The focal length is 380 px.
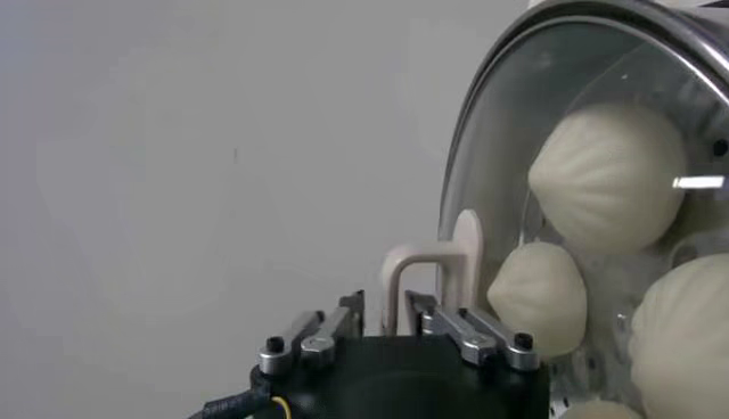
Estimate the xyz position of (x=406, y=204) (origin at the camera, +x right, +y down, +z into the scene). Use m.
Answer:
(0.053, -0.012, 0.529)

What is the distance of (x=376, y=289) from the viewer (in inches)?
20.92

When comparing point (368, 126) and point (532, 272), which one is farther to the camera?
point (368, 126)

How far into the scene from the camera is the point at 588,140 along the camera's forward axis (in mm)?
193

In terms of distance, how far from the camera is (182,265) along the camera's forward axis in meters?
0.528

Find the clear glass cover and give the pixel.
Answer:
(501, 137)

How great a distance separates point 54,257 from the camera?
20.67 inches

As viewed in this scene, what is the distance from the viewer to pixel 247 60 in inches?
20.44

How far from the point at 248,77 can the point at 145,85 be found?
0.479 feet

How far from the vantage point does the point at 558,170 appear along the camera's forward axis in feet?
0.653

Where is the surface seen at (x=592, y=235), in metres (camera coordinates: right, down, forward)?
(0.122, 0.012, 0.201)

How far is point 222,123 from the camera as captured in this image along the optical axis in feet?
1.716

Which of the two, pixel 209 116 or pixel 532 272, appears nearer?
pixel 532 272

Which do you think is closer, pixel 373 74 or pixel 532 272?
pixel 532 272

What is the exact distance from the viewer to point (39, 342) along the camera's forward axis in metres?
0.526

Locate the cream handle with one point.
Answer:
(426,268)

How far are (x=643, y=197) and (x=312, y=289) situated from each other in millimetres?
422

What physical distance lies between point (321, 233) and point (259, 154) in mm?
142

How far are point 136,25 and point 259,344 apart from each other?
477 millimetres
